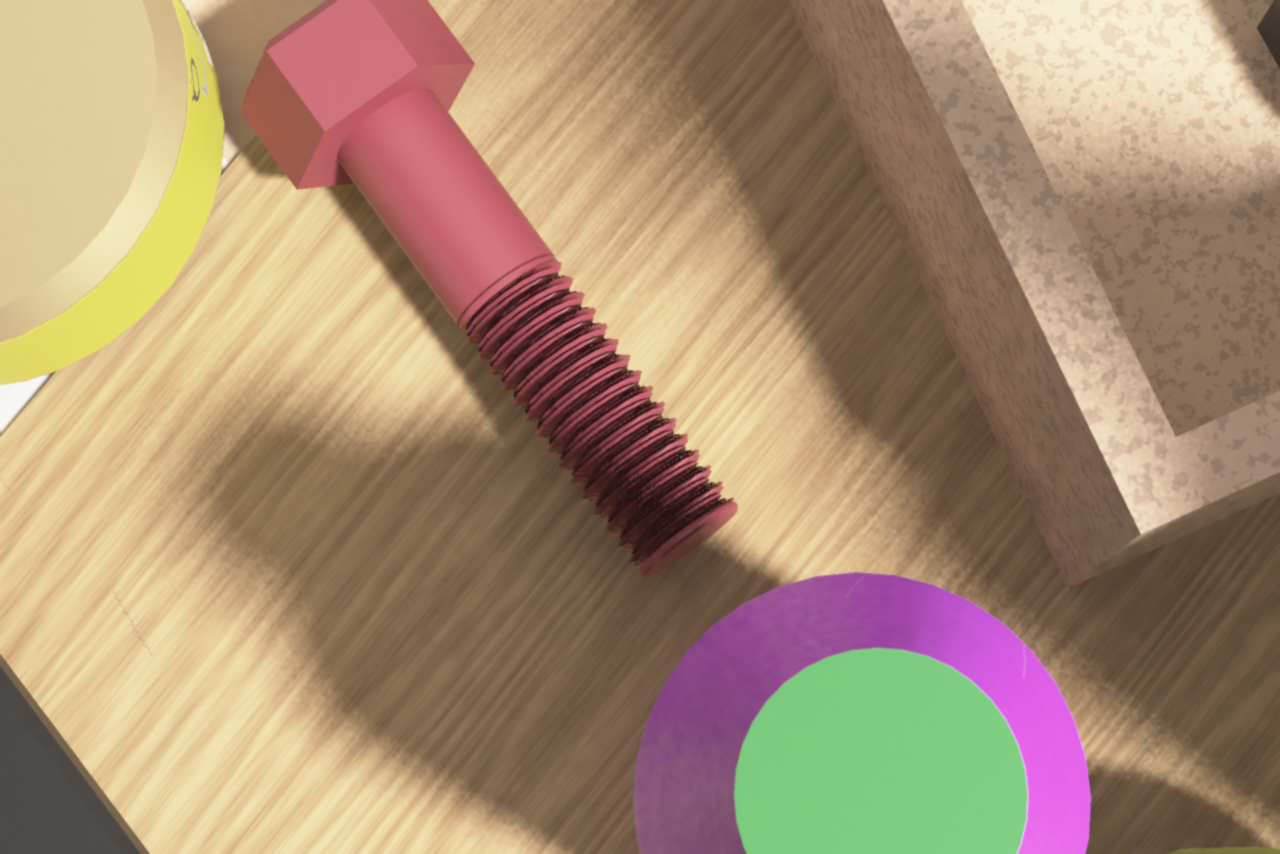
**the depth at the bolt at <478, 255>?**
0.382 metres

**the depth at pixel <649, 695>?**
0.394 metres

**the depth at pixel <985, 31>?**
0.407 metres

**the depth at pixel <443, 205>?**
0.383 metres

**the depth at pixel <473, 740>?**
0.394 metres

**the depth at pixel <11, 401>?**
0.409 metres

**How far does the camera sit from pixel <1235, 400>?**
0.395 metres

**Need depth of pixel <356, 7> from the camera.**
0.383 metres

